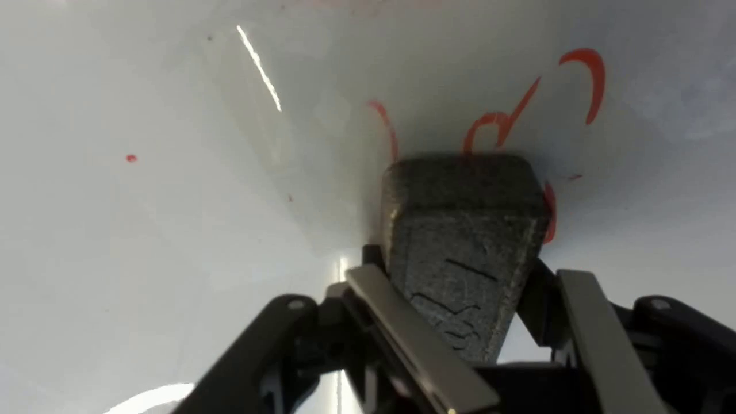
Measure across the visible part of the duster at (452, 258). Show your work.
Real size ≈ 4.8 cm
Edge pixels: (383, 258), (537, 258)
Size in the image = 537 − 383 = 154 px
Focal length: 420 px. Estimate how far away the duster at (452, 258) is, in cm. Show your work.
Depth = focal length × real size / size in the image = 420 × 4.8 / 154 = 13.1 cm
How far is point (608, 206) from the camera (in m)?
0.166
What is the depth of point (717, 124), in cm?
14.5
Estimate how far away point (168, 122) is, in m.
0.135
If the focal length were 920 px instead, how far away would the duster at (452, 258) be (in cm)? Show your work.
Depth = focal length × real size / size in the image = 920 × 4.8 / 154 = 28.7 cm
